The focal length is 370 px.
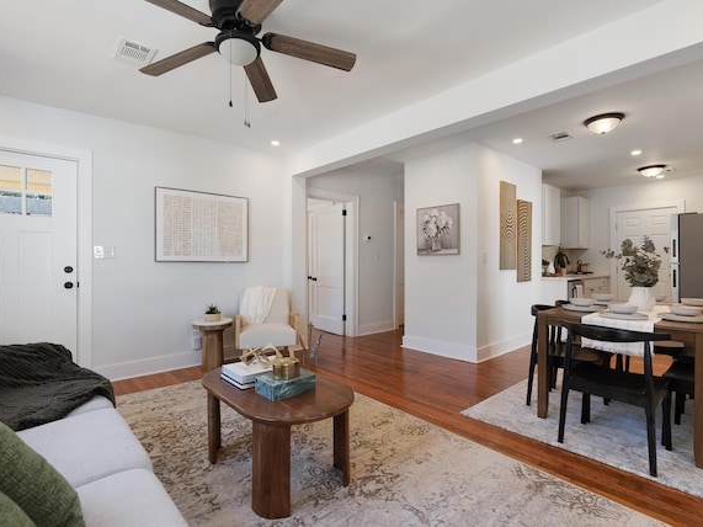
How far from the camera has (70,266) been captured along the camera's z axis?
336 cm

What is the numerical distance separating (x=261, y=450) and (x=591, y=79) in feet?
8.67

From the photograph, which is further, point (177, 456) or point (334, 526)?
point (177, 456)

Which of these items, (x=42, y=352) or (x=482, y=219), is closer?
(x=42, y=352)

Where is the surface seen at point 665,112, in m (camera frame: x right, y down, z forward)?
(2.76, -1.32, 3.27)

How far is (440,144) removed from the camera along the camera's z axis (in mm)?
4193

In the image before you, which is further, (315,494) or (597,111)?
(597,111)

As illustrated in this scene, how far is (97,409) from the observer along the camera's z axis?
1853mm

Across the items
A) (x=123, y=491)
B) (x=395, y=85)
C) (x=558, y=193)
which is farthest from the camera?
(x=558, y=193)

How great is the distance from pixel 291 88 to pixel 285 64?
0.35m

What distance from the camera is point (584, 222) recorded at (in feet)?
21.5

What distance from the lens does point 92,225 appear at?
3440mm

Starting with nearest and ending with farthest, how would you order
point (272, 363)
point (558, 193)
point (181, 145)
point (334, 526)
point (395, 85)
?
point (334, 526) < point (272, 363) < point (395, 85) < point (181, 145) < point (558, 193)

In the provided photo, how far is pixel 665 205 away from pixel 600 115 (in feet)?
12.6

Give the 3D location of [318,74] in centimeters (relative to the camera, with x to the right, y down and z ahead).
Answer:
(-24, -134, 264)

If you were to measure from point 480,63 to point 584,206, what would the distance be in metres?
5.20

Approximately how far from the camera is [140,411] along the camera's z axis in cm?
279

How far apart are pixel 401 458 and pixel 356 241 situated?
3.68 m

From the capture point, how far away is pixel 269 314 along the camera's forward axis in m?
4.13

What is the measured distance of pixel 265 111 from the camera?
10.8ft

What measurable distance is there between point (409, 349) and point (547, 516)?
311 centimetres

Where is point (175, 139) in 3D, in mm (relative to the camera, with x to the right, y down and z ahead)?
(-1840, -1293, 3884)

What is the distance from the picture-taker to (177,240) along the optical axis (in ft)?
12.7
